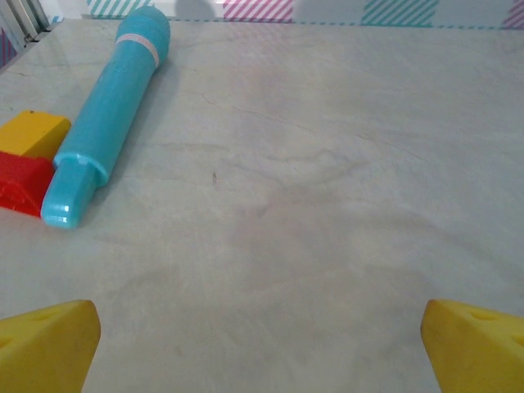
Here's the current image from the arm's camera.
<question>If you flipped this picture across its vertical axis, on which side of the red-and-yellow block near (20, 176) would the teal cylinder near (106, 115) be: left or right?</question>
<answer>left</answer>
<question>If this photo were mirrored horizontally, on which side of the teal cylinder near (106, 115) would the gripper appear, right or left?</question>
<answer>left</answer>
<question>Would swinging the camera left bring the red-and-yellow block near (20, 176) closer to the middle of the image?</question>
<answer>yes</answer>
